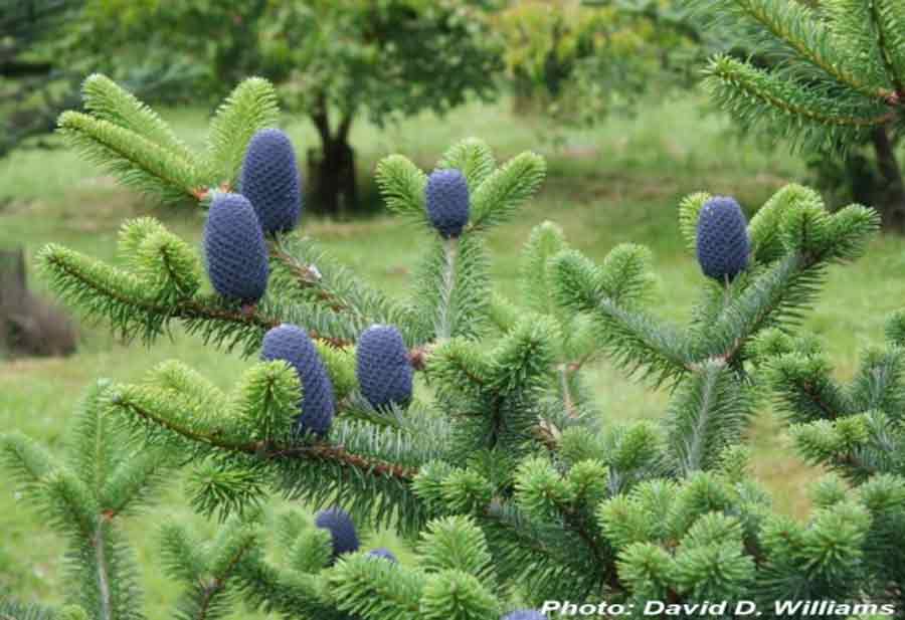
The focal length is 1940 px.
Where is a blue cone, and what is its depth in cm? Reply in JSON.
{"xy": [308, 376], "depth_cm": 111.1}
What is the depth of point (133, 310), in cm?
122.0
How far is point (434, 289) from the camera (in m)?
1.350
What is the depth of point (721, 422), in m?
1.268
